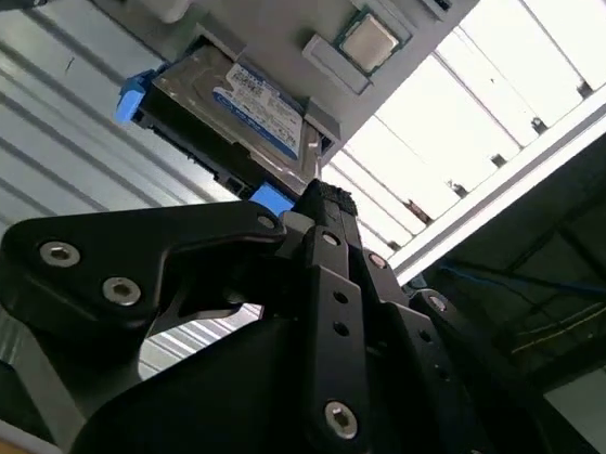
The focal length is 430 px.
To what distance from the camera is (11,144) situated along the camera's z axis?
37.8 centimetres

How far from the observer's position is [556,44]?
12.67 inches

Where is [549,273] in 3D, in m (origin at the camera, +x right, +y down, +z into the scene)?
(0.805, 0.153, 1.403)

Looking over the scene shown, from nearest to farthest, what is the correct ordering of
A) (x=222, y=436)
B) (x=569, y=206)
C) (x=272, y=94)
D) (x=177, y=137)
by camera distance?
(x=222, y=436) < (x=177, y=137) < (x=272, y=94) < (x=569, y=206)

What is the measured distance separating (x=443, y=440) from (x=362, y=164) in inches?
12.76

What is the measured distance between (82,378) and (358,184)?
1.115 feet

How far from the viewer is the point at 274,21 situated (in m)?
0.31

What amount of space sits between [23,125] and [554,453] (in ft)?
1.41

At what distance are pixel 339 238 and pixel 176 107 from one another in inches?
4.55

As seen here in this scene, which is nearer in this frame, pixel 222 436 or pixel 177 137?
pixel 222 436

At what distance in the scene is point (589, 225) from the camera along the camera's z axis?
1.31 metres

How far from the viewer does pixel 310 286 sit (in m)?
0.09

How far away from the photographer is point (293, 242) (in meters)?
0.12

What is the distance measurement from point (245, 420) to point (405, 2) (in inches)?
12.26

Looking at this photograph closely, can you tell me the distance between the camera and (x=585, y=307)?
4.814 feet

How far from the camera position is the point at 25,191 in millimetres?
403

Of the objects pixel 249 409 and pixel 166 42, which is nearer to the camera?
pixel 249 409

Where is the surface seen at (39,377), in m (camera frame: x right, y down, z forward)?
(-0.042, 0.024, 0.068)

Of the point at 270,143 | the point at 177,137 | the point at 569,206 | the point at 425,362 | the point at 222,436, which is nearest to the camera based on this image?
the point at 222,436

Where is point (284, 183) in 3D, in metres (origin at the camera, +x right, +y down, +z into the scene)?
(-0.009, -0.022, 0.215)

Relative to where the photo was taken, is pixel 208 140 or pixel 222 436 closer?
pixel 222 436

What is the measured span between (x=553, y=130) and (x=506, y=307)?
4.188 ft

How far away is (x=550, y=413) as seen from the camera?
9.2cm
